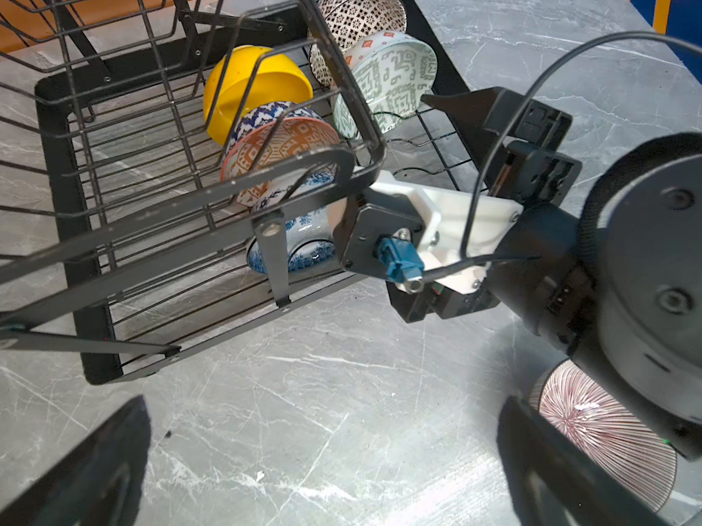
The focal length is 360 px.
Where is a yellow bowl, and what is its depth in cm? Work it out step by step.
Position in the image: (280, 83)
Opposite edges: (203, 110), (293, 61)
Apparent span = sqrt((293 - 203)^2 + (110 - 61)^2) = 102 px
True span: about 9.2 cm
Distance = focal length * true span / apparent span = 360 * 9.2 / 102 = 32.5 cm
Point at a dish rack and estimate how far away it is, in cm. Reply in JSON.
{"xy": [116, 83], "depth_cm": 38.5}
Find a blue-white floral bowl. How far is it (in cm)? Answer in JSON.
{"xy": [308, 231], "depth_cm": 37.3}
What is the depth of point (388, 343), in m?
0.360
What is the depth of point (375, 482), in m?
0.321
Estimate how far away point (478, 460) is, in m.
0.333
